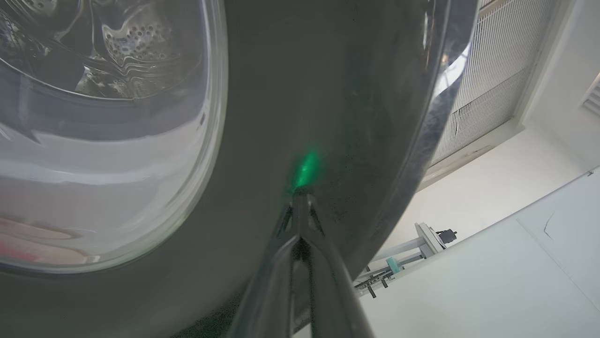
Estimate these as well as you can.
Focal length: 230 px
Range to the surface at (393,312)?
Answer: About 1.30 m.
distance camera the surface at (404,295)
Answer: It's about 1.31 m away.
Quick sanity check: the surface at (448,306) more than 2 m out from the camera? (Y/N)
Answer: N.
